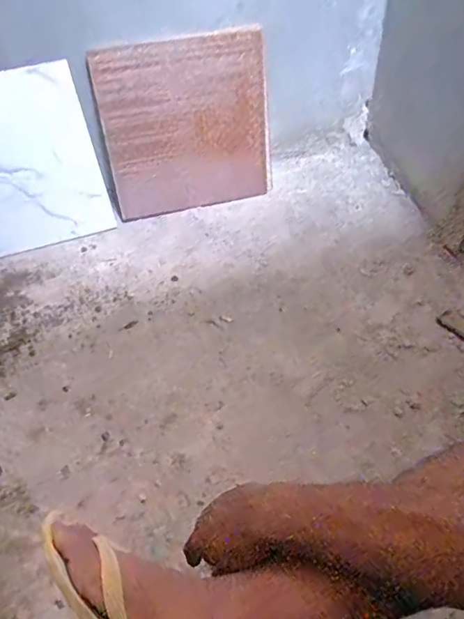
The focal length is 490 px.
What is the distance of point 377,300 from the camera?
1253 mm

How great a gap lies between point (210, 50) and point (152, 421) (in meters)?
0.922

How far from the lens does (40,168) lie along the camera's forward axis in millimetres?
1312

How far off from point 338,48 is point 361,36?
2.47 inches

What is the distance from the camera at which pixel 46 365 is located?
3.939ft

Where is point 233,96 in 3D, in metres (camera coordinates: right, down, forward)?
(0.005, -0.571, 1.303)

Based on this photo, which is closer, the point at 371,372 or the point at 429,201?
the point at 371,372

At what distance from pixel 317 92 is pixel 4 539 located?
137.4cm

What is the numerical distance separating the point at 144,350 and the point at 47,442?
308 mm

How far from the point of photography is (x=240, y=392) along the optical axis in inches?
44.73

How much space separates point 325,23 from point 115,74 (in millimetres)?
563

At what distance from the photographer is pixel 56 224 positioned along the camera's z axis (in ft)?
4.622

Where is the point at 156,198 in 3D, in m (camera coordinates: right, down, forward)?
(-0.225, -0.331, 1.449)

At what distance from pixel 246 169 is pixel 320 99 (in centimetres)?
30.5

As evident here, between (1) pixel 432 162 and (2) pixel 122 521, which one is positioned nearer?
(2) pixel 122 521

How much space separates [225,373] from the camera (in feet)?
3.832

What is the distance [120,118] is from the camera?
1.298m

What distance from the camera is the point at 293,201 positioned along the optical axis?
4.764ft

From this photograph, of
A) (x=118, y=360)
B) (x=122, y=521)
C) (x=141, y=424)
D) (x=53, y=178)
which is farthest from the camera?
(x=53, y=178)

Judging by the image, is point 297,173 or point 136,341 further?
point 297,173

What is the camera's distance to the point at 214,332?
4.002ft

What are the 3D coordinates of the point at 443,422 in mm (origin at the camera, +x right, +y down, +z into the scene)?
(457, 245, 1051)

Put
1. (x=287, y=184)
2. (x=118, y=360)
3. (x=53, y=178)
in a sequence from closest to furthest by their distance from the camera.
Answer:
(x=118, y=360)
(x=53, y=178)
(x=287, y=184)
